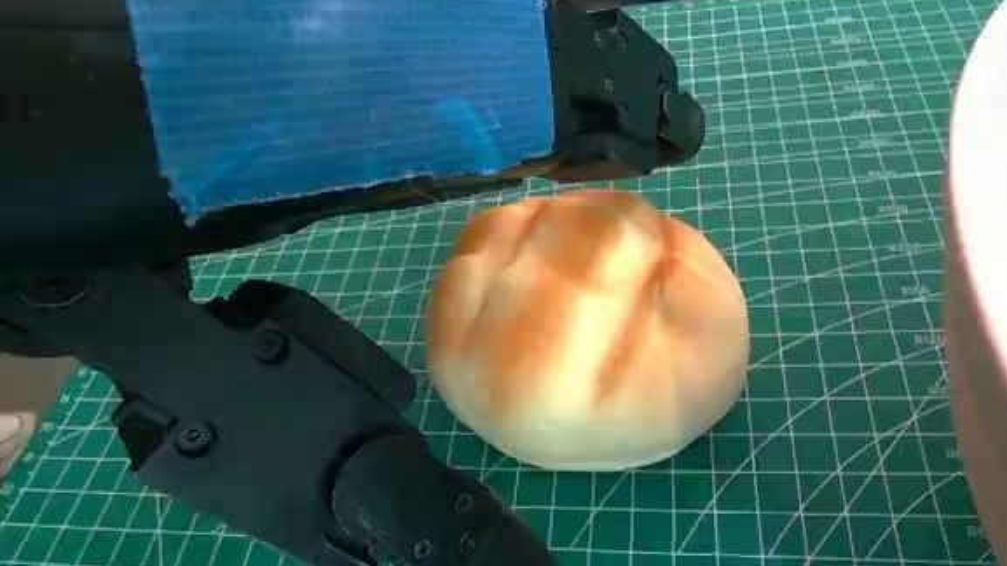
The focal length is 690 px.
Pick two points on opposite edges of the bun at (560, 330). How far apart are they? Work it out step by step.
Actual size ≈ 7.5 cm
Edge pixels: (426, 330), (747, 330)
Size in the image = 747 − 426 = 321 px
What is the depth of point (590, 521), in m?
0.160
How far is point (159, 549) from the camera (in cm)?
17.5
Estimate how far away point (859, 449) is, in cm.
15.9
